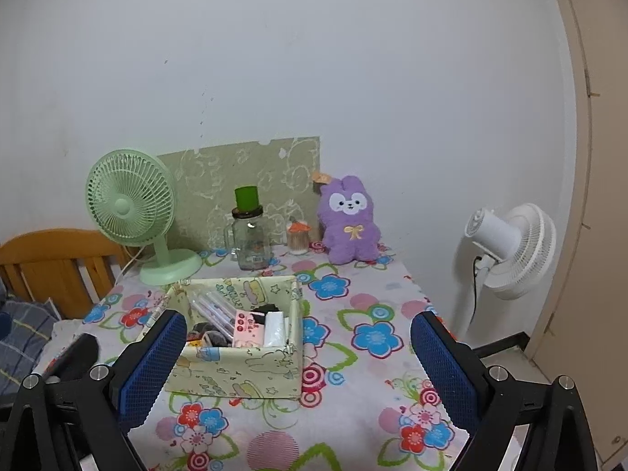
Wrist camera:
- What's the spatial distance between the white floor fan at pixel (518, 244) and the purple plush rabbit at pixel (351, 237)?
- About 47.5cm apart.
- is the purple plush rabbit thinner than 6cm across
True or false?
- false
